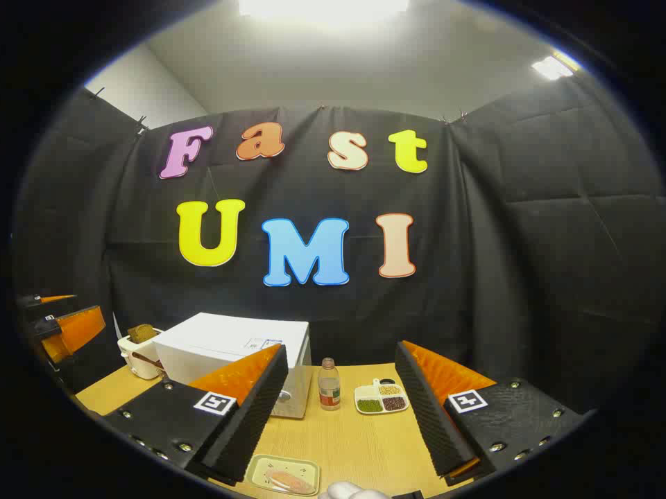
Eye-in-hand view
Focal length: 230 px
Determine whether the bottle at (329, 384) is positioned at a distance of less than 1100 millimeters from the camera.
yes
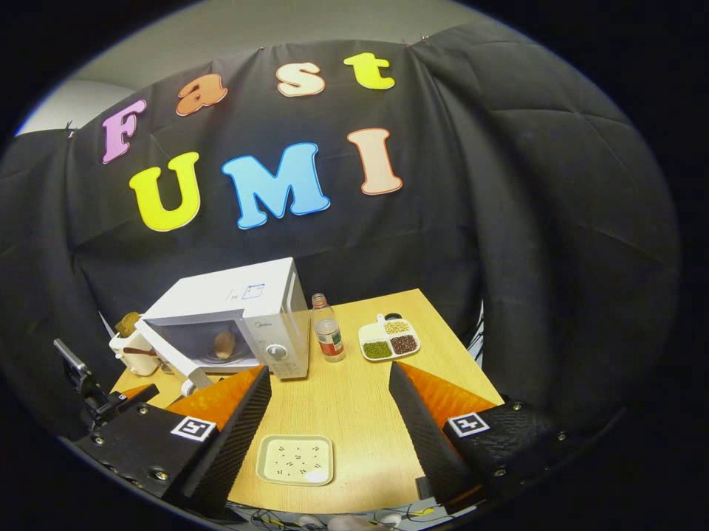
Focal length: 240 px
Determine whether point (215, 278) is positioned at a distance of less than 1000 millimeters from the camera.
yes
